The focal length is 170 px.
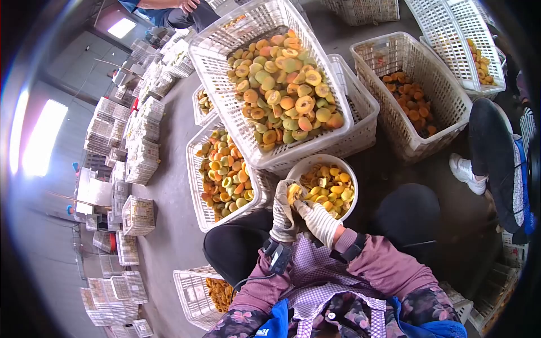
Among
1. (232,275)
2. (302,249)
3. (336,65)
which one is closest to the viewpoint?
(232,275)

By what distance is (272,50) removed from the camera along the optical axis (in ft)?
1.724

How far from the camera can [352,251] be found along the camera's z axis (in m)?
0.285

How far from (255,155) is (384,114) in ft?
1.844

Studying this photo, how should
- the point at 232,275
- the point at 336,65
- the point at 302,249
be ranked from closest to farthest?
the point at 232,275, the point at 302,249, the point at 336,65

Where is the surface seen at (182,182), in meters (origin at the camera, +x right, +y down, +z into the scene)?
(-0.807, 0.076, 1.300)

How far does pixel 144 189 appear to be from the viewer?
5.649 feet

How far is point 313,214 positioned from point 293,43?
568 millimetres

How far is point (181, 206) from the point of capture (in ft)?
4.054

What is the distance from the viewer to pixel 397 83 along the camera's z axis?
65.9cm

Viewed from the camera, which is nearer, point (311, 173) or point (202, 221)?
point (311, 173)

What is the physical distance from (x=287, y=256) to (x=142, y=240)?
7.466ft

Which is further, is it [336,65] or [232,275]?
[336,65]

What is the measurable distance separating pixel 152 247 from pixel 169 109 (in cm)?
176.2

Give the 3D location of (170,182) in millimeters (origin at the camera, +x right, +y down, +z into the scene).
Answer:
(-1004, 89, 1391)

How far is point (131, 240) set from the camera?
5.197ft

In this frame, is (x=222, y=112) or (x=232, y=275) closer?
(x=232, y=275)

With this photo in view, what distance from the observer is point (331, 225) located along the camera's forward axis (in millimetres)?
322

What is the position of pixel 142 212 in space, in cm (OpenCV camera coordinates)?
(-142.3, 41.6, 136.2)

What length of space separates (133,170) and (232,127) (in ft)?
6.314

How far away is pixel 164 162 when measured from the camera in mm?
1558

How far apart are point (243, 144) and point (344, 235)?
40.5 cm

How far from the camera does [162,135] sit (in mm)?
1798
